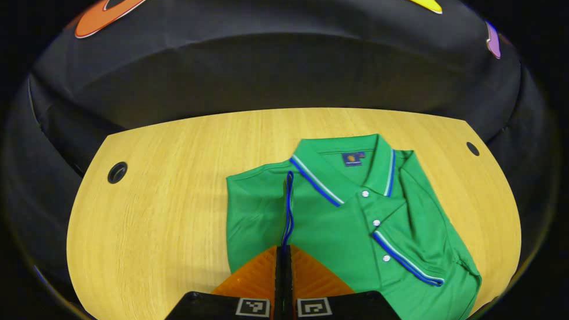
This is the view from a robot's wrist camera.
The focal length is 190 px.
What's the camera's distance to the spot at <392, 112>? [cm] 37.9
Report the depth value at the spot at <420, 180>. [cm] 24.1
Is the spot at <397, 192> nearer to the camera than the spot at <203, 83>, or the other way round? spot at <397, 192>
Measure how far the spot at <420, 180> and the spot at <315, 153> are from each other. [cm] 18.1
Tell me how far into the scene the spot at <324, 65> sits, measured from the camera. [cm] 28.6
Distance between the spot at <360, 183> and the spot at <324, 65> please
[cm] 23.5
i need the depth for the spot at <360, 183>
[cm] 25.6
